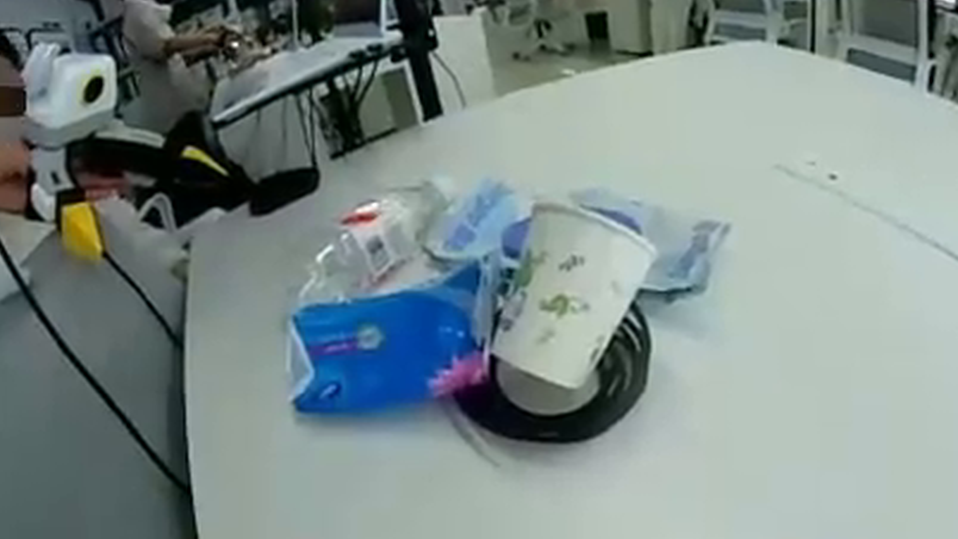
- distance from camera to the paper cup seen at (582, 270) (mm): 232
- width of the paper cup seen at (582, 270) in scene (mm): 54
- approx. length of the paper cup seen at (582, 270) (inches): 3.1
